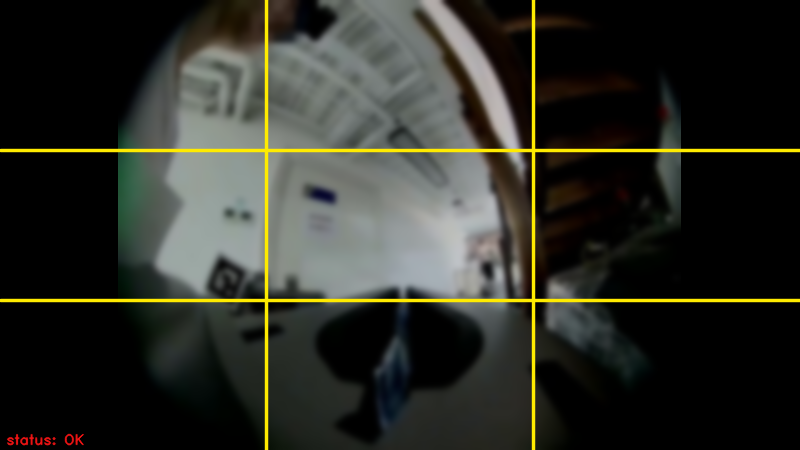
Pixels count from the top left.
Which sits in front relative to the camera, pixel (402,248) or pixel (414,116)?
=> Pixel (414,116)
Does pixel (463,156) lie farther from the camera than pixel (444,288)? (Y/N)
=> N
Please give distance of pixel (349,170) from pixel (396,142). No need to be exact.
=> Around 0.6 metres
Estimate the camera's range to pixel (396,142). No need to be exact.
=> Around 1.1 metres
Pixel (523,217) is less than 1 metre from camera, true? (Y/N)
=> Y
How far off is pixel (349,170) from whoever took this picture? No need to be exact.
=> Around 1.3 metres
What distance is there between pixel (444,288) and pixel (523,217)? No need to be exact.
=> Around 2.3 metres
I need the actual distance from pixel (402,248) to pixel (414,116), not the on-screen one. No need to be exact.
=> Around 1.6 metres
